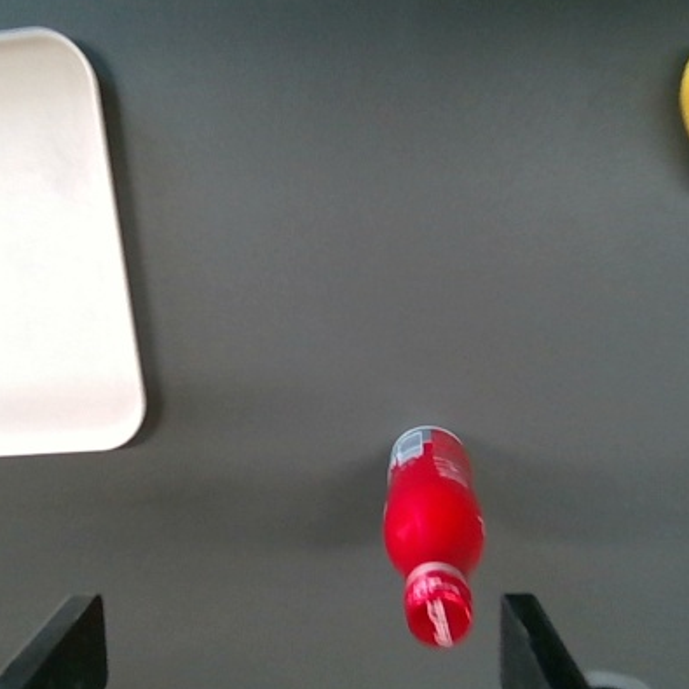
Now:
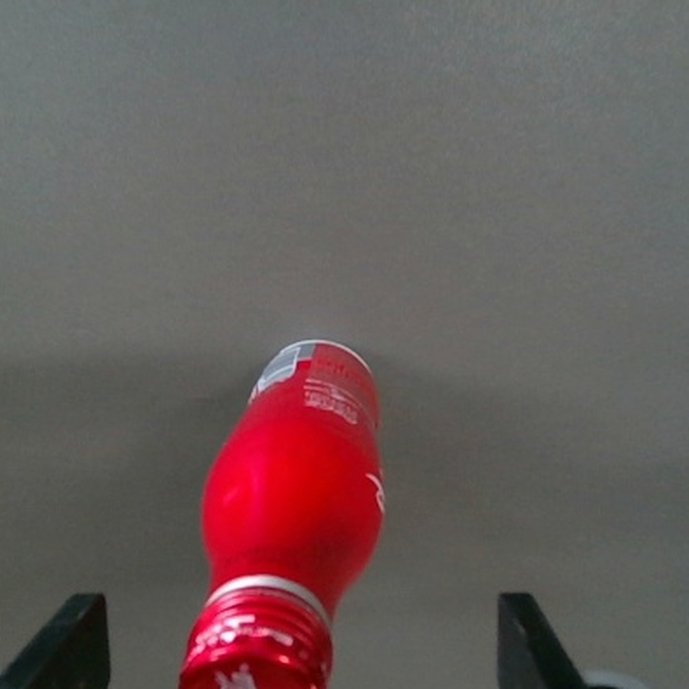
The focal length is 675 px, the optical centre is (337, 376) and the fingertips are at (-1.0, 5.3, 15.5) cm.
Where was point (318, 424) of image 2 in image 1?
[447, 487]
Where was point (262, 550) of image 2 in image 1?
[433, 551]
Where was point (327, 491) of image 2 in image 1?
[459, 524]
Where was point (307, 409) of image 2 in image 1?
[440, 478]
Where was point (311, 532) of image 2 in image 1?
[454, 544]
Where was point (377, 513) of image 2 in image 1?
[482, 537]
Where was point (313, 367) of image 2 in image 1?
[434, 447]
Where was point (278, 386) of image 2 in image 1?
[415, 461]
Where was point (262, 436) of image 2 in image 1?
[414, 495]
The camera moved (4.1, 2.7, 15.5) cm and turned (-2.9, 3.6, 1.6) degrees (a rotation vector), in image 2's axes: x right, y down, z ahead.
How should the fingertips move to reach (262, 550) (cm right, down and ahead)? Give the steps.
Same point in image 1: (433, 551)
Lens distortion: small
Without the rotation = (433, 551) rotated by (2.9, -3.6, -1.6) degrees = (393, 512)
Shift in x = 393 − 262 = 131 px
Pixels from centre = 393 − 337 = 56 px
Depth = (focal length × move right − pixels from centre × move ahead) ÷ shift = (675 × 4.1 − 56 × 15.5) ÷ 131 = (2767.5 − 868) ÷ 131 = 1899.5 ÷ 131 = 14.5 cm
Right of the camera = (x − centre x) × depth ÷ focal length = (262 − 337) × 14.5 ÷ 675 = -1.6 cm
Down from the camera = (y − centre y) × depth ÷ focal length = (550 − 376) × 14.5 ÷ 675 = 3.7 cm
Offset = (right, down, depth) − fingertips = (-1.6, 3.7, 14.5) − (-1.0, 5.3, 15.5) = (-0.6, -1.6, -1.0) cm
Between the fingers? maybe
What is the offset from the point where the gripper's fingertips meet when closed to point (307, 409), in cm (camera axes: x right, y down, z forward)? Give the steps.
Same point in image 1: (440, 478)
Lens distortion: small
Without the rotation = (440, 478) rotated by (2.9, -3.6, -1.6) degrees = (399, 440)
Shift in x = 399 − 307 = 92 px
Pixels from centre = 399 − 337 = 62 px
Depth = (focal length × move right − pixels from centre × move ahead) ÷ shift = (675 × 4.1 − 62 × 15.5) ÷ 92 = (2767.5 − 961) ÷ 92 = 1806.5 ÷ 92 = 19.6 cm
Right of the camera = (x − centre x) × depth ÷ focal length = (307 − 337) × 19.6 ÷ 675 = -0.9 cm
Down from the camera = (y − centre y) × depth ÷ focal length = (409 − 376) × 19.6 ÷ 675 = 1.0 cm
Offset = (right, down, depth) − fingertips = (-0.9, 1.0, 19.6) − (-1.0, 5.3, 15.5) = (0.1, -4.3, 4.1) cm
Between the fingers? no
